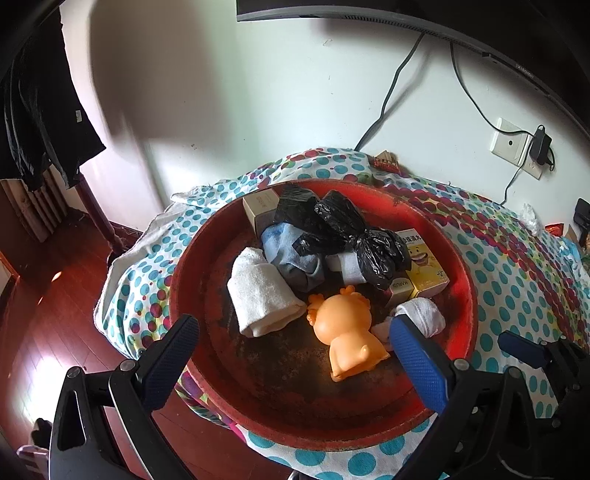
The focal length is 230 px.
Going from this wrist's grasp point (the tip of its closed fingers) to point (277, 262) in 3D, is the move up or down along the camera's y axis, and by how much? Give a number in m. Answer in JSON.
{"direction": "up", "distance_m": 0.024}

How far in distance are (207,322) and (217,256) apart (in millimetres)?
90

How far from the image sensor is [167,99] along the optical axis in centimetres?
46.0

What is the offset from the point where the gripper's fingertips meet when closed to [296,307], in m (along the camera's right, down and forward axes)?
(0.002, 0.013, 0.062)

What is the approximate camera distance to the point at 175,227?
21.05 inches

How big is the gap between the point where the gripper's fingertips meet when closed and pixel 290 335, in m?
0.09

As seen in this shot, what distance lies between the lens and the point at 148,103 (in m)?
0.48

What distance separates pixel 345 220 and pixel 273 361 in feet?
0.47

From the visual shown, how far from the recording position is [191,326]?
0.10m

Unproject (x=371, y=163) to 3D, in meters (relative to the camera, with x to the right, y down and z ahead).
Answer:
(0.163, -0.184, 0.433)

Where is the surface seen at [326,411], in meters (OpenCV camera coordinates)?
(0.028, 0.137, 0.157)

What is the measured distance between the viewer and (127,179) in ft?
2.52

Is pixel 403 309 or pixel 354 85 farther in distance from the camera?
pixel 354 85

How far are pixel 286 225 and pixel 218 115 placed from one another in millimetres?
415

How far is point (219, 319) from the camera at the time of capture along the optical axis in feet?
0.71

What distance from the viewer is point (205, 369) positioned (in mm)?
162

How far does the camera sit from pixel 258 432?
0.385 ft

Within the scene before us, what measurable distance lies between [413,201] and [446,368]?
36.0 centimetres

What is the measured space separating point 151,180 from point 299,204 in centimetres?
79.6

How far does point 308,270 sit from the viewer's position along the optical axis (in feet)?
0.69

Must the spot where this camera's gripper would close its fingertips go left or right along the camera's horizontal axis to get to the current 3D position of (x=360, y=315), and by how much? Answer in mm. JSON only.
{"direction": "right", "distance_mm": 55}

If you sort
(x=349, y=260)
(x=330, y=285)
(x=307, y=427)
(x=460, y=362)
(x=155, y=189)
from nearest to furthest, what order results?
(x=460, y=362)
(x=307, y=427)
(x=349, y=260)
(x=330, y=285)
(x=155, y=189)

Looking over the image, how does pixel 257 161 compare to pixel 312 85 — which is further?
pixel 257 161

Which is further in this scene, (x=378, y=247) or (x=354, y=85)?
(x=354, y=85)

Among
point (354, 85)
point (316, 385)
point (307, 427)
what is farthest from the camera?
point (354, 85)

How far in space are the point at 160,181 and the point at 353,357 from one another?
2.781 ft

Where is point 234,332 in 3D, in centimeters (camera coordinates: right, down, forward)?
(-5.9, 8.0, 20.8)
